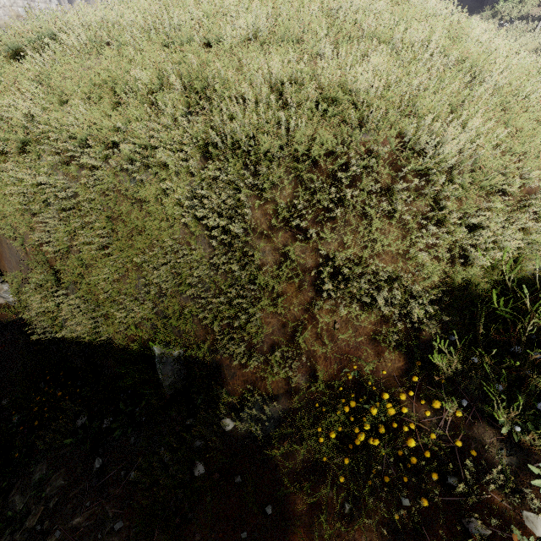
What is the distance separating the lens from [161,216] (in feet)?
8.89

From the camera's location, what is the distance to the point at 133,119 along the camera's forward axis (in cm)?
250

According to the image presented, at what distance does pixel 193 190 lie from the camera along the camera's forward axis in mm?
2701

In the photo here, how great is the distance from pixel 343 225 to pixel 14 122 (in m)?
3.65

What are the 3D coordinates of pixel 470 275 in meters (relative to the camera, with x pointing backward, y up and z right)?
(-2.29, -0.04, 1.69)

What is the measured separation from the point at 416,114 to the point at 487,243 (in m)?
1.22

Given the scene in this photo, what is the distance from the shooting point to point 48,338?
11.8 feet

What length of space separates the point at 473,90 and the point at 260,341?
9.15 feet

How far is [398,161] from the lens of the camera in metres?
2.29

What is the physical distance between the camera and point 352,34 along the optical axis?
8.39 feet

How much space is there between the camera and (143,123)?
2.62m

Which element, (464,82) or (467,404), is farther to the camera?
(464,82)

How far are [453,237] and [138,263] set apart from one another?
10.1ft

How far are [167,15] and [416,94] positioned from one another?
264 centimetres

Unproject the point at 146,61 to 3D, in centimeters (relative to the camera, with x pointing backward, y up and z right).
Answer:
(-278, 215, -127)

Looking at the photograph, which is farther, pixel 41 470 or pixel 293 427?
pixel 41 470

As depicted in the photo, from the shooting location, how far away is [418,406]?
6.92 ft

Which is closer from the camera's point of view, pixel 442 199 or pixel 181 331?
pixel 442 199

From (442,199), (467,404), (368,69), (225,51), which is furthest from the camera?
(225,51)

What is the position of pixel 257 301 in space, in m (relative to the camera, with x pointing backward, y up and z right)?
(-2.64, -0.30, -0.13)

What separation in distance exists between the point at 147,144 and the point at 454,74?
109 inches

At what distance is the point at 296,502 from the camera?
1949mm

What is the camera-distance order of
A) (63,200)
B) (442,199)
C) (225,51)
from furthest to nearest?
(63,200)
(225,51)
(442,199)
